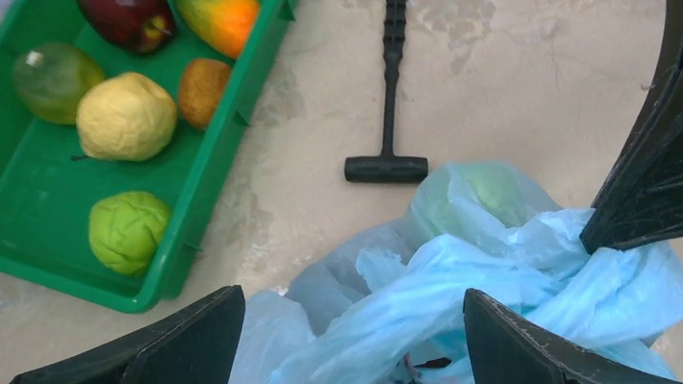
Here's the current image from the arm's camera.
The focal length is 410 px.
Scanning sideways across the image, starting from which edge, right or left, would the green tray at pixel [32, 192] turn up sooner?
left
Would nudging the camera leftward bring the green tray at pixel [32, 192] closer to the middle of the view?
yes
